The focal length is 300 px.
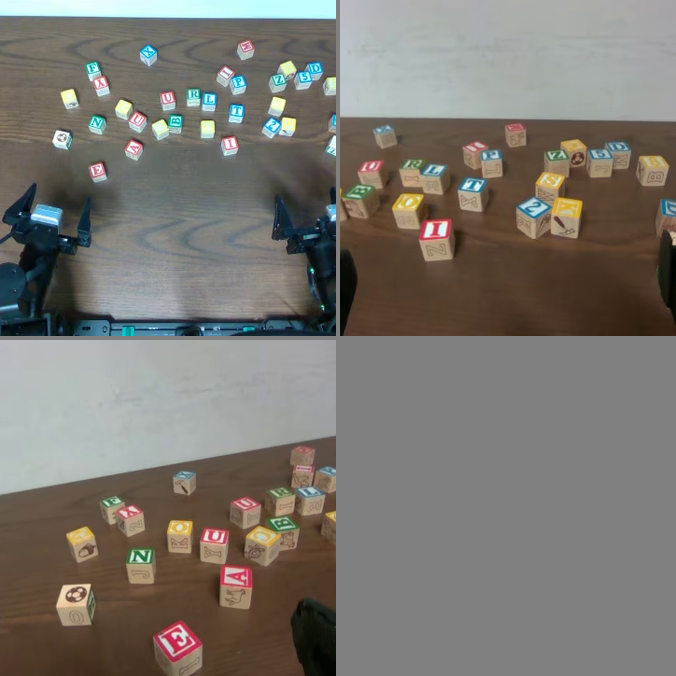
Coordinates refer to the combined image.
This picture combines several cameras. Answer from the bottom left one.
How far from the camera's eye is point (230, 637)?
28.4 cm

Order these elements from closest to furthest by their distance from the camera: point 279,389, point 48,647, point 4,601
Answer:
point 48,647
point 4,601
point 279,389

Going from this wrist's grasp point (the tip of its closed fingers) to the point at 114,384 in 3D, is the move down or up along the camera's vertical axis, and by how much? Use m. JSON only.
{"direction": "up", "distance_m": 0.261}

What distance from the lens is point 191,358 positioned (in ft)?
1.85

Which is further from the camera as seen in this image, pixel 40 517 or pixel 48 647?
pixel 40 517

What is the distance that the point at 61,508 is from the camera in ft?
1.69

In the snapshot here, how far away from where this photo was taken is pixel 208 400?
608 millimetres

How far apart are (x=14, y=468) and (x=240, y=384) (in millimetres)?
474

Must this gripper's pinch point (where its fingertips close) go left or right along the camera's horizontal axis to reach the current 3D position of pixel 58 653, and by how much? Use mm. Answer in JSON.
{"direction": "left", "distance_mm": 94}

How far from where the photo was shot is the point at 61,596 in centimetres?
29.6

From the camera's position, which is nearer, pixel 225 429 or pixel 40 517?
pixel 40 517

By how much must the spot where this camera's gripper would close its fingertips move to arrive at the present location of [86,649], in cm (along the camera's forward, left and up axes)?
(18.4, 6.8, -9.9)

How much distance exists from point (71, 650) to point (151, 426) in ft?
1.46

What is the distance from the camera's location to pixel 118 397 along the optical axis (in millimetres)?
562

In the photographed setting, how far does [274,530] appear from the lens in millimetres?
374

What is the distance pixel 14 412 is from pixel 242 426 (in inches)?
17.74

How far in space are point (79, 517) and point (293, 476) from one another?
0.35 m

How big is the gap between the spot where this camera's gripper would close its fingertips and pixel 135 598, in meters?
0.25

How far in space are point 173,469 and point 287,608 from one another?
0.38 m

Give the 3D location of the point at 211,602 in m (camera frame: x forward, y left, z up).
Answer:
(0.320, -0.044, -0.099)

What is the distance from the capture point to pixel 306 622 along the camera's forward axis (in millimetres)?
85

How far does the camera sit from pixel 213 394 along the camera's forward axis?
1.985 feet

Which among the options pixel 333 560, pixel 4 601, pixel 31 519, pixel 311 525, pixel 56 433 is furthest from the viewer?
pixel 56 433

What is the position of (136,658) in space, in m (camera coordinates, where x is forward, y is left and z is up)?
(0.269, 0.028, -0.135)

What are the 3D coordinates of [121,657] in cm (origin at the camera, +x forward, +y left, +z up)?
(27.0, 4.3, -13.5)

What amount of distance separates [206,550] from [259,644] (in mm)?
119

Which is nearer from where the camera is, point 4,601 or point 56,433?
point 4,601
